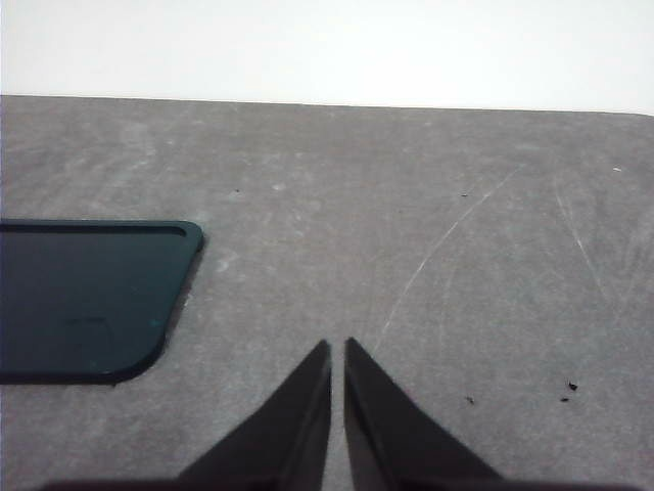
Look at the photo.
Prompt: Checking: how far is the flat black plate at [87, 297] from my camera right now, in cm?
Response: 30.7

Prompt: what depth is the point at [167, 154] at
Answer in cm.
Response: 51.9

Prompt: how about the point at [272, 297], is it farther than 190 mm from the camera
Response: Yes

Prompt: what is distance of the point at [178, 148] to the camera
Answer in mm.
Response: 535

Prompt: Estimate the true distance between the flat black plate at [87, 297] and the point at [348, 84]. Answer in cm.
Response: 49.2

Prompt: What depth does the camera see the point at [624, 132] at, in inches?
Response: 25.4

